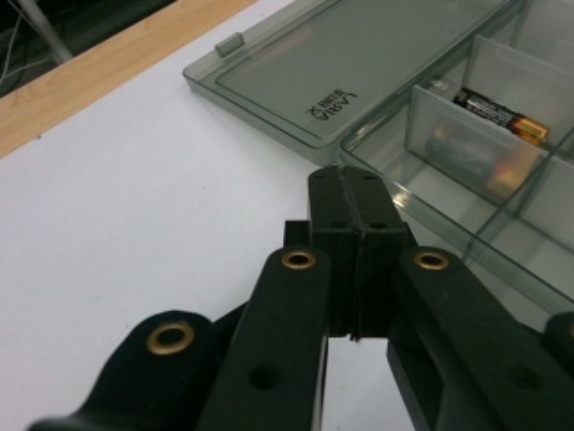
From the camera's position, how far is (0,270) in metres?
0.20

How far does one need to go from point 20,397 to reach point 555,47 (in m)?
0.31

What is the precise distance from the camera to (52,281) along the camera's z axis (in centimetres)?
19.5

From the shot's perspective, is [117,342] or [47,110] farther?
[47,110]

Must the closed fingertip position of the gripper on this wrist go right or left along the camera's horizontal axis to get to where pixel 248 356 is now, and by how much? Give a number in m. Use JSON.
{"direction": "left", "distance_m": 0.023}

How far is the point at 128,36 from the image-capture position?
346 millimetres

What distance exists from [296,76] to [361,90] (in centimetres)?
4.2

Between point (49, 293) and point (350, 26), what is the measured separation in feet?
0.80

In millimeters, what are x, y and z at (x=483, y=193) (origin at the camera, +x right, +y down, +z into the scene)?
(93, -11, 178)

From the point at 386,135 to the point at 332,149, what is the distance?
1.62 inches

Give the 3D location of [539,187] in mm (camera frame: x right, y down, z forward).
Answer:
(103, -11, 151)

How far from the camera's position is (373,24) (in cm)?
26.7

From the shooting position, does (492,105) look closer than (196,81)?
Yes

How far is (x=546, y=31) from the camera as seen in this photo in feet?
0.66

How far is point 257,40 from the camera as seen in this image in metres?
0.27

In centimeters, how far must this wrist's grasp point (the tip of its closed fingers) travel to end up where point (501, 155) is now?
9.0

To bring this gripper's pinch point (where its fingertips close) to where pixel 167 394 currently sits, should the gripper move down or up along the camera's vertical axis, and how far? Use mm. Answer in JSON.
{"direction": "down", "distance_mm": 17}

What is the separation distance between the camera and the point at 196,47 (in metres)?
0.29

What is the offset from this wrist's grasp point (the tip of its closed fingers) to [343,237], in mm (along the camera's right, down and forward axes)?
(-6, -2, -29)

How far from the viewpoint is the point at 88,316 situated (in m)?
0.18

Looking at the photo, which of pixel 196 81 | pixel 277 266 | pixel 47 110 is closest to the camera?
pixel 277 266

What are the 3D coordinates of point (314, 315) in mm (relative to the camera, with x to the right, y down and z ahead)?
(5, 16, 62)

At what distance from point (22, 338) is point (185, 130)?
0.14m

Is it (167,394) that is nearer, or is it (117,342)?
(167,394)

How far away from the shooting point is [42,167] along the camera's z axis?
24.1cm

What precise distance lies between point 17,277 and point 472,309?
0.21 metres

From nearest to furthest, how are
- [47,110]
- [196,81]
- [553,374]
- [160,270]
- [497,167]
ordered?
[553,374], [497,167], [160,270], [196,81], [47,110]
